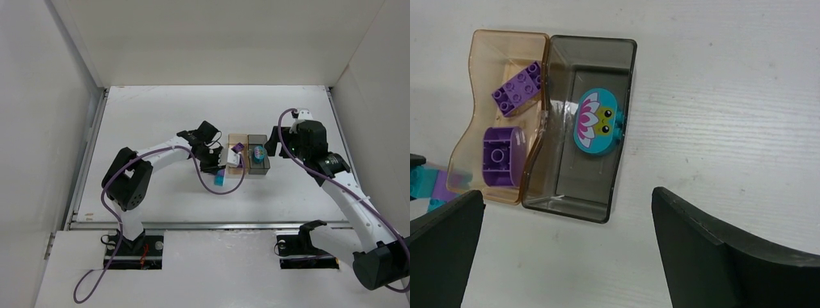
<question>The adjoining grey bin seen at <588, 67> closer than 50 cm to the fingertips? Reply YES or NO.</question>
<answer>YES</answer>
